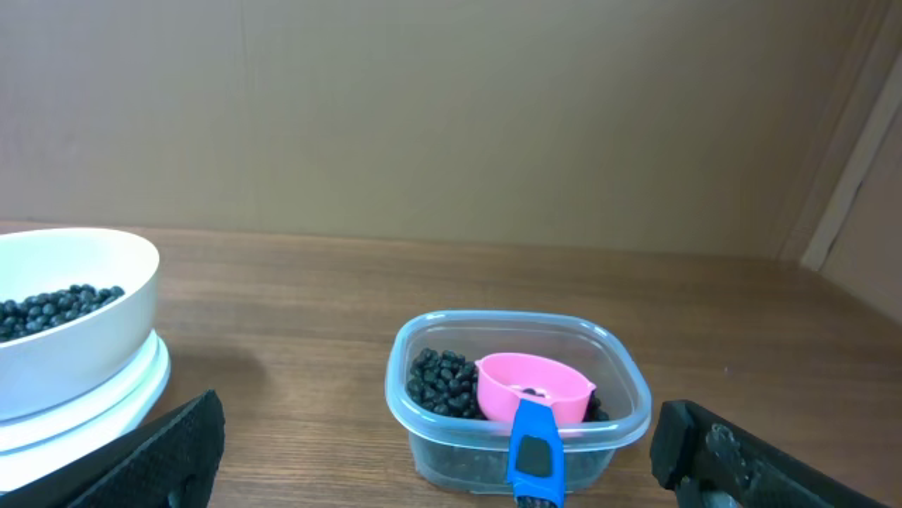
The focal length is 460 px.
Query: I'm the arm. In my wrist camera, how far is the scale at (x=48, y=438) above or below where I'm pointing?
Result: down by 142 millimetres
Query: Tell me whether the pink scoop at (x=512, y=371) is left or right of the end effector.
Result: right
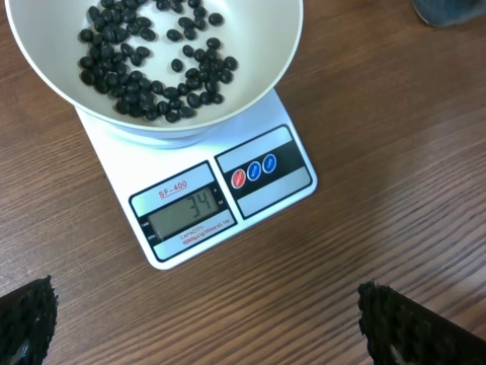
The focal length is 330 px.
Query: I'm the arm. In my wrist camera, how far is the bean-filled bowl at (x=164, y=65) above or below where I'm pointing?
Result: up by 43 millimetres
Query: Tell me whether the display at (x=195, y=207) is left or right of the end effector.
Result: left
